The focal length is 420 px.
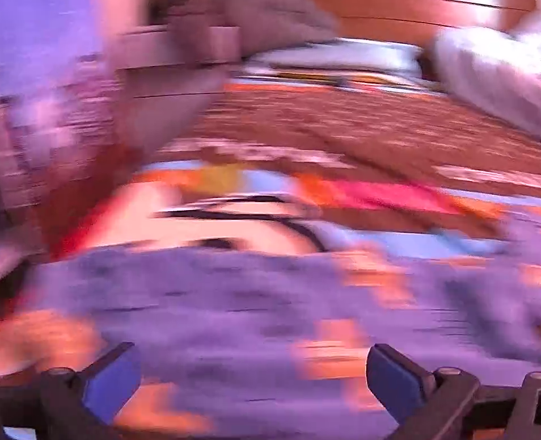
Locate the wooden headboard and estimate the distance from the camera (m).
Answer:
(392, 1), 1.700 m

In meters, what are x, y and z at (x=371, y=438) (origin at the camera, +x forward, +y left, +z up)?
(0.178, -0.049, -0.103)

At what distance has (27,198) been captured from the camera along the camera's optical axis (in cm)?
85.2

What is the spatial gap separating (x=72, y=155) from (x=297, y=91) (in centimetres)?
67.4

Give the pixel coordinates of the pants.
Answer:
[250,308]

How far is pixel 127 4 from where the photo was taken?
1463 millimetres

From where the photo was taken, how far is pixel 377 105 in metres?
1.078

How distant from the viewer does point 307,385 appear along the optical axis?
20.2cm

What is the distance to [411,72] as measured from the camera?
1.511m

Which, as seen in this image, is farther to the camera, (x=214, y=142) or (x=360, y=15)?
(x=360, y=15)

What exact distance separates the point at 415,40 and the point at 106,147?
1.403 metres

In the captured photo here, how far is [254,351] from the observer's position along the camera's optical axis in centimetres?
21.6

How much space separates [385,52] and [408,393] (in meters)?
1.674

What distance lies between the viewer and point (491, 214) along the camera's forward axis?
18.71 inches

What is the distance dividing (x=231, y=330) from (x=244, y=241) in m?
0.150

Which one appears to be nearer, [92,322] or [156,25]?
[92,322]

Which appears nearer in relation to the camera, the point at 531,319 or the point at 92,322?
the point at 92,322

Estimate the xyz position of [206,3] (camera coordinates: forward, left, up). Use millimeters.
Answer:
(1357, 219, 774)

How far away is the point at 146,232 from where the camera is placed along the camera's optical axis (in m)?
0.375
